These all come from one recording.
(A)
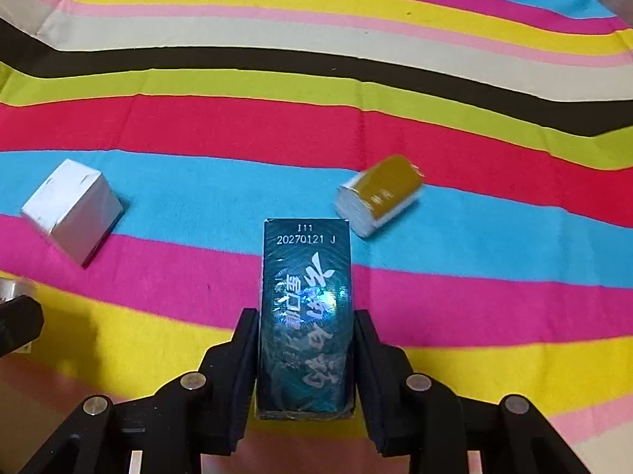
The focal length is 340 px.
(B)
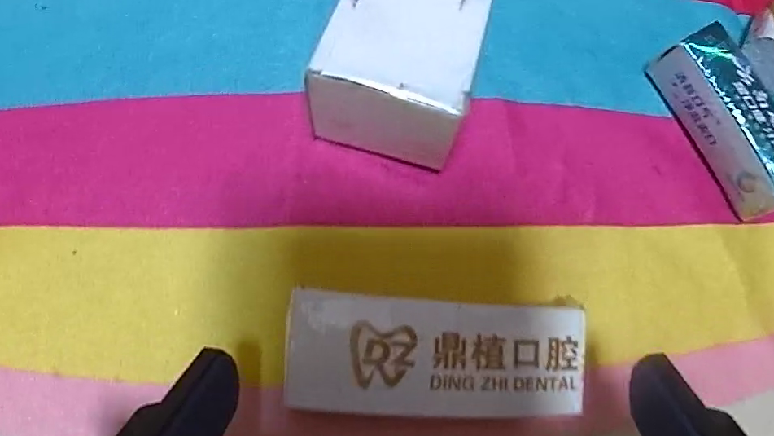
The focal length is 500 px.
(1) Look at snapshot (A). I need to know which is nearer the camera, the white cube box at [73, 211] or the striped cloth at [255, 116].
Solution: Pretty sure it's the white cube box.
